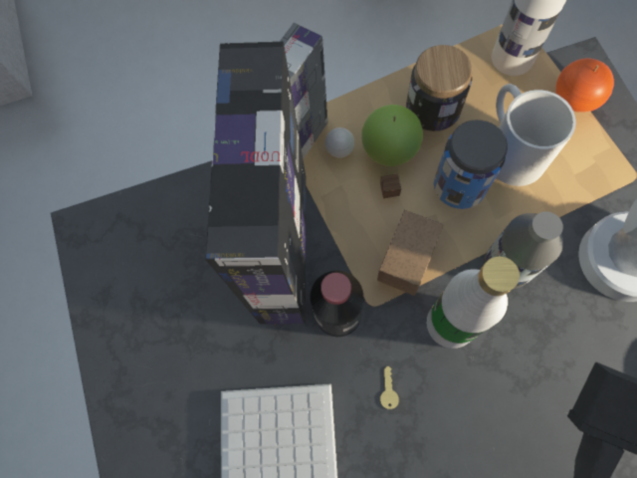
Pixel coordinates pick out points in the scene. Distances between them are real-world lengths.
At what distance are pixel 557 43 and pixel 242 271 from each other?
163.7 centimetres

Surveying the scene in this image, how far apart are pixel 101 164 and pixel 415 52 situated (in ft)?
3.382

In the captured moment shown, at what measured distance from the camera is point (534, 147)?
2.076 ft

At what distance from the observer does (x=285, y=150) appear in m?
0.481

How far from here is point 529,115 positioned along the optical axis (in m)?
0.703

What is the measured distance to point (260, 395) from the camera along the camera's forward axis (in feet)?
2.122

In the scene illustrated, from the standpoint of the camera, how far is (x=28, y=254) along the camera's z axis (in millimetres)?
1585

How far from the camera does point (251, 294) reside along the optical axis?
1.744 ft

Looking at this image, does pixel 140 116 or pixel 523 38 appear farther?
pixel 140 116

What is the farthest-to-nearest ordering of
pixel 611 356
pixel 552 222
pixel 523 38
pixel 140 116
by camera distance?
pixel 140 116, pixel 523 38, pixel 611 356, pixel 552 222

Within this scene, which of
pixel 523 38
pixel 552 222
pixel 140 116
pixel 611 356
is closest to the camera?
pixel 552 222

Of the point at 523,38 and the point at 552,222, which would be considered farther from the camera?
the point at 523,38

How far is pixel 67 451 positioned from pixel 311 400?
1.054 meters

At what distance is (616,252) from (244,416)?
472 mm

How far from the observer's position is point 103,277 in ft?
2.356

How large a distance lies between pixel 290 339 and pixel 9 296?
1.201 meters

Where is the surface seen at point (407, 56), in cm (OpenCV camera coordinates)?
(28.0, -57.4, 173.8)

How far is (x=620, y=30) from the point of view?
1.730 metres

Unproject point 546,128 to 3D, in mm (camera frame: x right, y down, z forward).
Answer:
(292, -140, 706)

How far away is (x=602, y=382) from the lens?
347 mm

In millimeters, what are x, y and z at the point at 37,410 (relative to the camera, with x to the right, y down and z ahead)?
(-734, 448, 1443)

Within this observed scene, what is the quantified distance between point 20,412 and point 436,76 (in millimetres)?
1365
